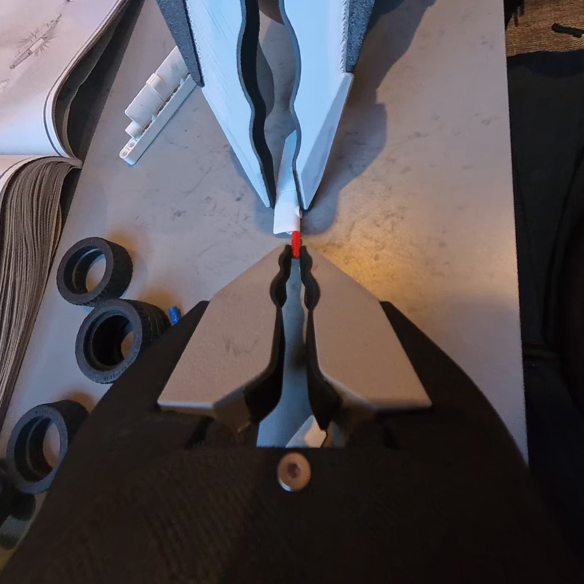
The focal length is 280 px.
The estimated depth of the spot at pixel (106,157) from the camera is 20.4 cm.
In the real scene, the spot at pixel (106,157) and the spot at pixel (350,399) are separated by 23.8 cm, point to point.
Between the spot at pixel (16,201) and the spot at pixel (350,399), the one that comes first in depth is the spot at pixel (350,399).
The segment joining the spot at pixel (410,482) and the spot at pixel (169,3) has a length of 17.7 cm.
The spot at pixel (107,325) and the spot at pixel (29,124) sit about 16.0 cm from each other.
